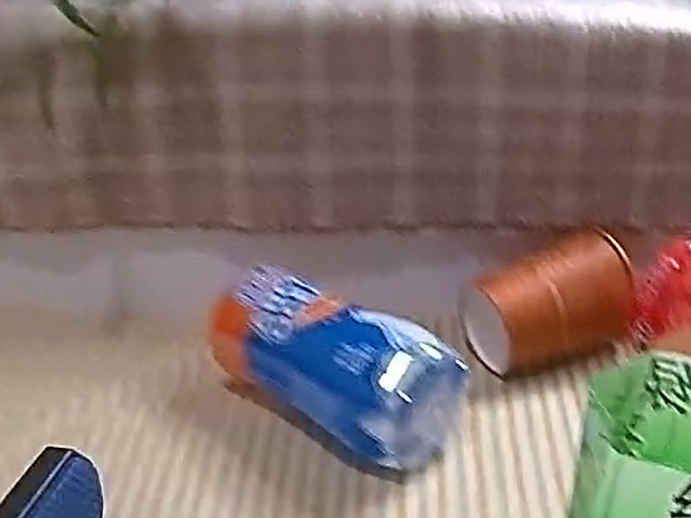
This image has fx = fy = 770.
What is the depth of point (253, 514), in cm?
32.5
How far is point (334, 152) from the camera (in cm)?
43.6
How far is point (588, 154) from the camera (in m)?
0.448
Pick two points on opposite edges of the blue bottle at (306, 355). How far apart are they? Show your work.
Physical size ≈ 13.3 cm
Edge pixels: (216, 310), (451, 428)
Size in the image = √((451 - 216)² + (428 - 310)²) = 263 px
